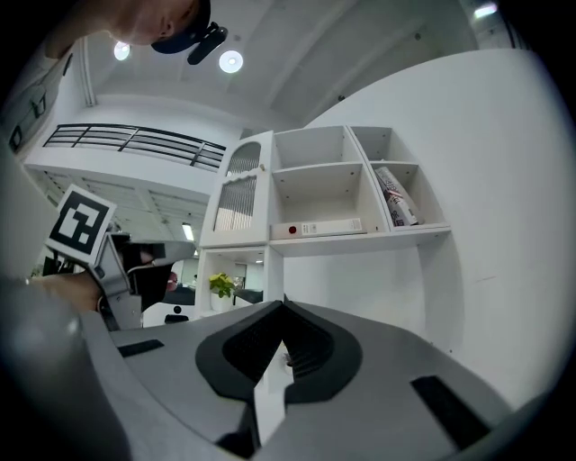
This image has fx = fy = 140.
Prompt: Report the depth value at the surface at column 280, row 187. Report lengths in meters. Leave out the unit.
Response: 0.649

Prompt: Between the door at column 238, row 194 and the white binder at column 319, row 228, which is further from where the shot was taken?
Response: door

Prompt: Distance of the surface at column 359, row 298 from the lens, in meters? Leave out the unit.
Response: 0.791

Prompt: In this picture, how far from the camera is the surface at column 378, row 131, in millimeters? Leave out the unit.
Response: 576

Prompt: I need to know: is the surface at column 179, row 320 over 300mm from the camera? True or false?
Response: true

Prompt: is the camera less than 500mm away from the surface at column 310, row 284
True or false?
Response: false

